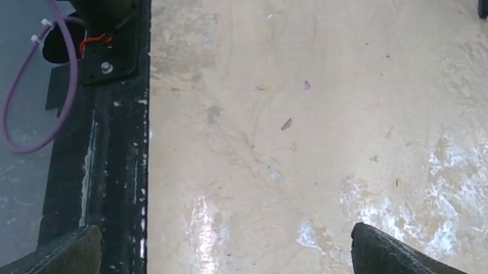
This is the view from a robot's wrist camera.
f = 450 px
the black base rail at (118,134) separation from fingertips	35 cm.
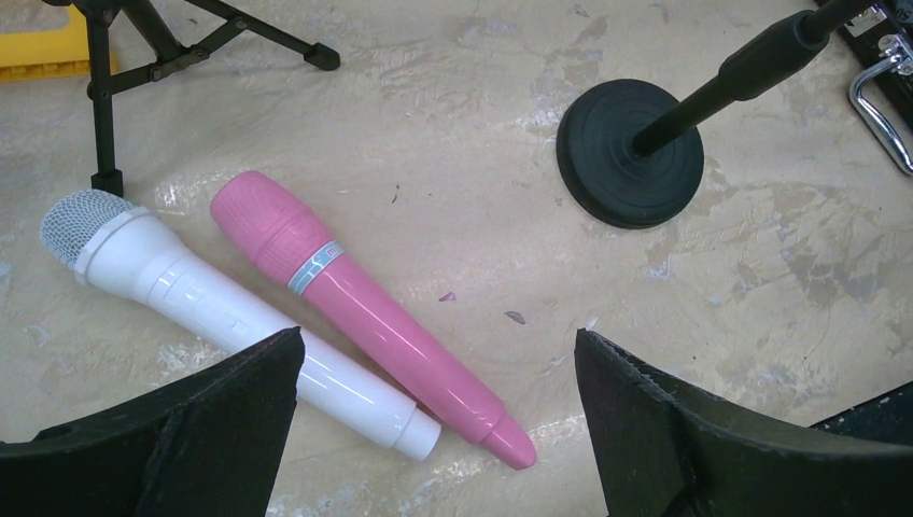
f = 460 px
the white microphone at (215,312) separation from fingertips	15 cm.
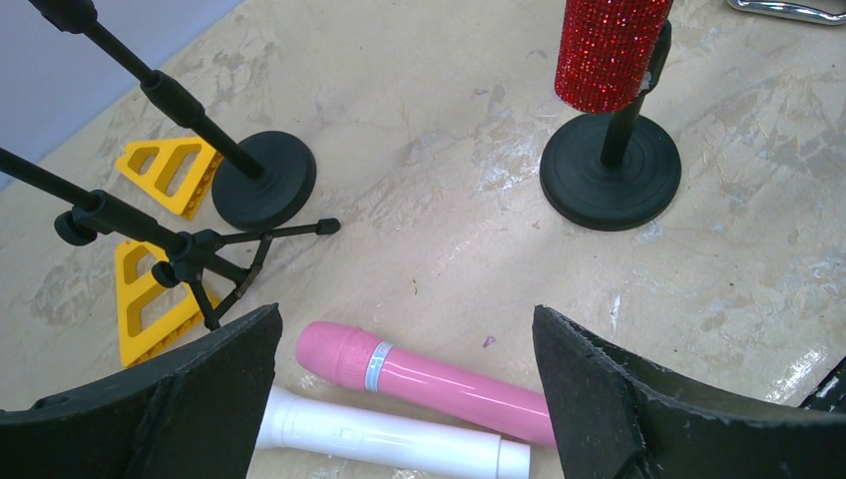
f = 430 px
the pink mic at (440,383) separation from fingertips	17 cm.
